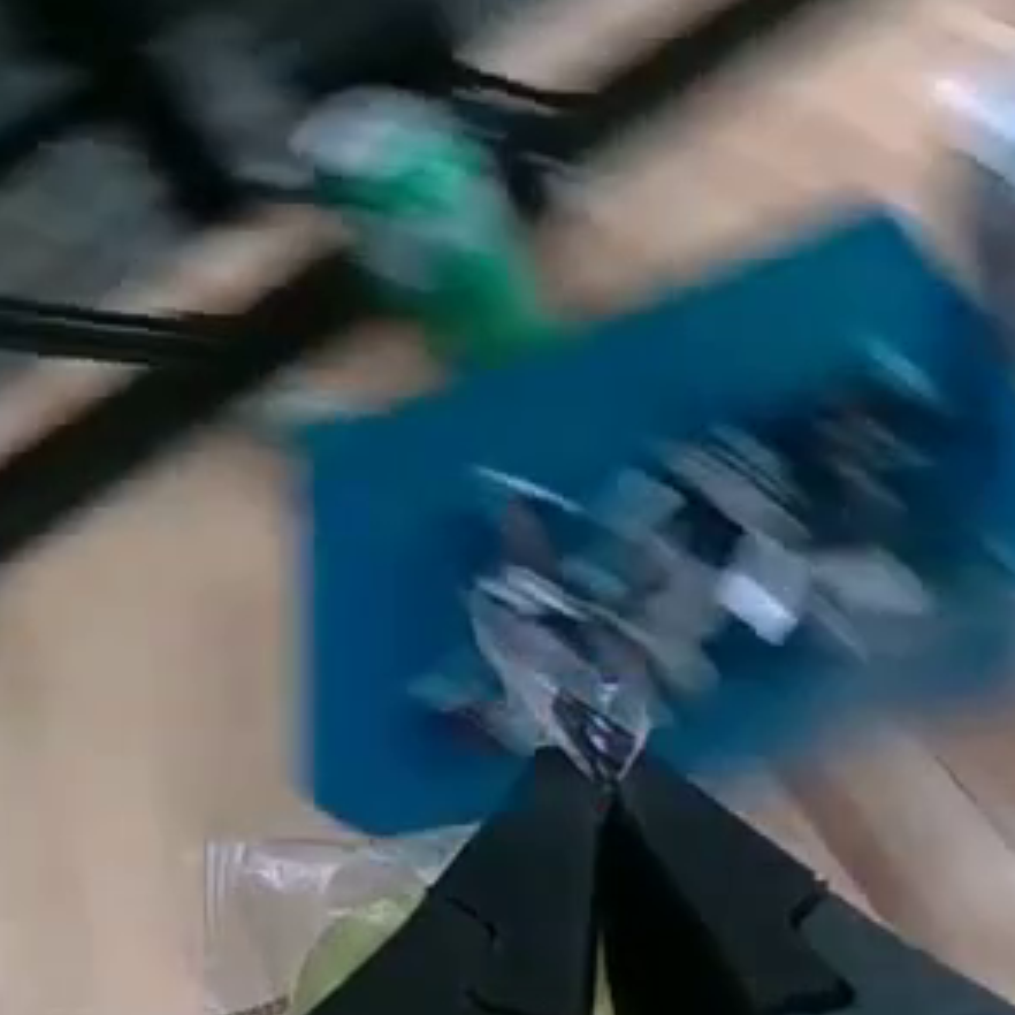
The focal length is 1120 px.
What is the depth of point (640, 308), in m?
0.437
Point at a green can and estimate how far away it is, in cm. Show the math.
Pixel: (391, 153)
Endpoints: (367, 265), (494, 180)
Span in the image = √((494 - 367)² + (265 - 180)²) = 153 px
True span ≈ 6.6 cm
Depth = focal length · true span / span in the image = 1120 · 6.6 / 153 = 48.3 cm
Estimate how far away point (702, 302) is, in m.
0.437
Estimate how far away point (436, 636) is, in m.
0.461
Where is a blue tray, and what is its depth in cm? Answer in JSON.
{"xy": [750, 343], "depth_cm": 44.8}
